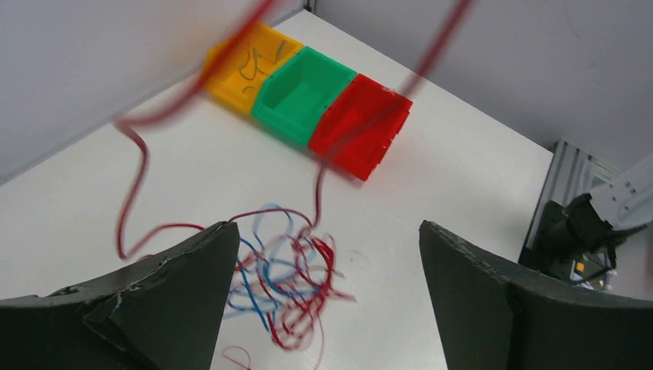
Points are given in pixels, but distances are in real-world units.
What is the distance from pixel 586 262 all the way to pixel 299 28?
0.77 metres

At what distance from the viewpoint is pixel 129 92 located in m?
0.60

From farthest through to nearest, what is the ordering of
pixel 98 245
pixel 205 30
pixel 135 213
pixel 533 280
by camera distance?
pixel 205 30 > pixel 135 213 > pixel 98 245 > pixel 533 280

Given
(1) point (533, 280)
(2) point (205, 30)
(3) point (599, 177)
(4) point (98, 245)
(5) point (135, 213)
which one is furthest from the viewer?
(3) point (599, 177)

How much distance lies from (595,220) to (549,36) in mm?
384

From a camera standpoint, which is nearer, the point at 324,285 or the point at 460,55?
the point at 324,285

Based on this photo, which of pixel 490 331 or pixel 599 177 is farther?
pixel 599 177

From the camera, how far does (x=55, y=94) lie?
1.618 feet

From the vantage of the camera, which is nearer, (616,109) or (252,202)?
(252,202)

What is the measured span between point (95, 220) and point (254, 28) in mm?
459

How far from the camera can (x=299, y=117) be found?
649mm

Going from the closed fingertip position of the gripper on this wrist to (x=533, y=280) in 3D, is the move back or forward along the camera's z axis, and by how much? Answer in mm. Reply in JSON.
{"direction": "back", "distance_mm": 68}

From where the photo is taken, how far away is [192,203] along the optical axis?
0.51 metres

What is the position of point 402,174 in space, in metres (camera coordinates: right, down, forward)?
(0.132, -0.024, 0.621)

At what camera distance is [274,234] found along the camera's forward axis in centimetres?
50.9

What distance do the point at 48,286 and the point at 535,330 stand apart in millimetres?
538

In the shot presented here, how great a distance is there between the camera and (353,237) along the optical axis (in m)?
0.53

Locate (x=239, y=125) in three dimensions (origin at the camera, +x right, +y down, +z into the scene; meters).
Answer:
(-0.169, -0.114, 0.613)

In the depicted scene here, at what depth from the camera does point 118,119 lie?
0.57 metres

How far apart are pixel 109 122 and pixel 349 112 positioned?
430 millimetres

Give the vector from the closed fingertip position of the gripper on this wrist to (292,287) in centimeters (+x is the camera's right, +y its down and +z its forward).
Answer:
(-5.3, 12.2, 32.3)

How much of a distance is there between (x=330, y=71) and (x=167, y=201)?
0.38 metres

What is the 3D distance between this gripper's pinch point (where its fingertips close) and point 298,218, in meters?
0.39

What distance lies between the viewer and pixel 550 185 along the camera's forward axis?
68.0 centimetres

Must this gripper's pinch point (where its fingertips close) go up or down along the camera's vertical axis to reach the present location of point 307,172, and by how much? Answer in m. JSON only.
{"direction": "up", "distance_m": 0.045}

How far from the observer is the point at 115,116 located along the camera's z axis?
573mm

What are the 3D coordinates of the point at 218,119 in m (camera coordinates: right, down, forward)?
(-0.206, -0.124, 0.610)
